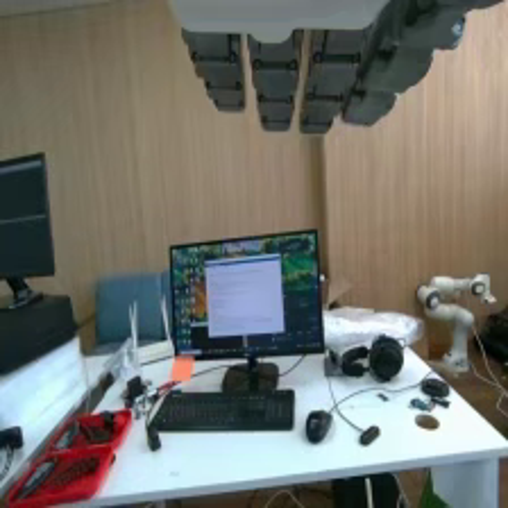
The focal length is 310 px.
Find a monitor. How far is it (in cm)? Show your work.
Pixel: (246, 298)
Edges: (172, 316), (320, 307)
Size in the image = √((320 − 172)² + (316 − 307)²) = 148 px
Real size ≈ 53.0 cm
Distance = focal length × real size ÷ size in the image = 310 × 53.0 ÷ 148 = 111.0 cm
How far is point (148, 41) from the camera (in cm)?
262.8
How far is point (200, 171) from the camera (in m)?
2.71
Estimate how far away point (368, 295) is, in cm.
261.5
